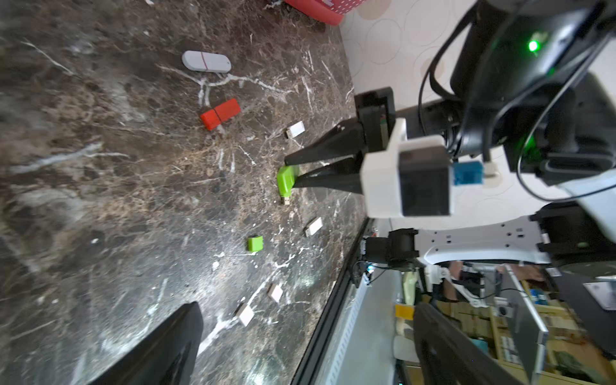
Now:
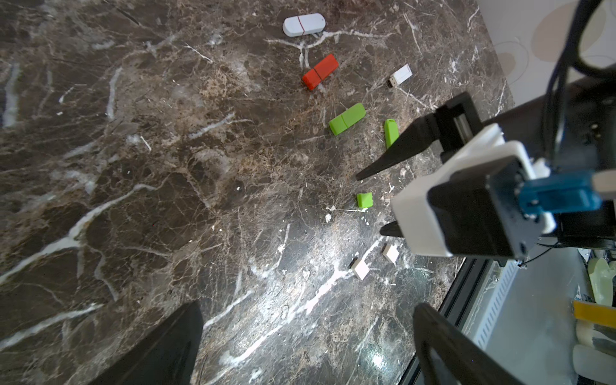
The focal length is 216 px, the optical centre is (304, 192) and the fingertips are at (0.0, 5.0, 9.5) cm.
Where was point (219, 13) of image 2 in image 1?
[93, 16]
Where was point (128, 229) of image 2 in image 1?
out of view
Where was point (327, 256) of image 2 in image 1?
[211, 308]
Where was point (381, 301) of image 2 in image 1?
[263, 342]
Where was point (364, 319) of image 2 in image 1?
[245, 366]
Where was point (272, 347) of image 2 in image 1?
out of view
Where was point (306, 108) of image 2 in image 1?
[201, 148]
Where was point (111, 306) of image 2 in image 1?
out of view
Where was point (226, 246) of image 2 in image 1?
[63, 323]
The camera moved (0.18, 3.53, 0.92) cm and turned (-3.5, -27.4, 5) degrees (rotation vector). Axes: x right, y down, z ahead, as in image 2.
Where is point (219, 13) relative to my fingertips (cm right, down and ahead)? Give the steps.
In image 1: (93, 16)
Lens distortion: small
With the camera's turn undone = (93, 16) rotated by (3.5, 27.4, -5) degrees = (223, 56)
Shift in y = 56 − 13 = 43 px
Pixels from centre = 56 − 192 = -136 px
Depth = (focal length × move down − pixels from centre × move ahead) / shift = (216 × 3.53 − (-136) × 0.92) / 43 = (762.48 − (-125.12)) / 43 = 887.6 / 43 = 20.6 cm
Right of the camera ≈ -8.1 cm
Down from the camera ≈ -16.1 cm
Offset = (right, down, depth) − fingertips = (-8.1, -16.1, 20.6) − (0.0, 5.0, 9.5) = (-8.1, -21.1, 11.1) cm
Between the fingers? no
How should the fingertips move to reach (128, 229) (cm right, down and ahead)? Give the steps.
In image 1: out of view, so can't triangulate
Depth ≈ 16.5 cm
Right of the camera = (x − centre x) × depth / focal length = (128 − 304) × 16.5 / 216 = -13.4 cm
Down from the camera = (y − centre y) × depth / focal length = (229 − 192) × 16.5 / 216 = 2.8 cm
Offset = (right, down, depth) − fingertips = (-13.4, 2.8, 16.5) − (0.0, 5.0, 9.5) = (-13.4, -2.2, 7.0) cm
Between the fingers? no
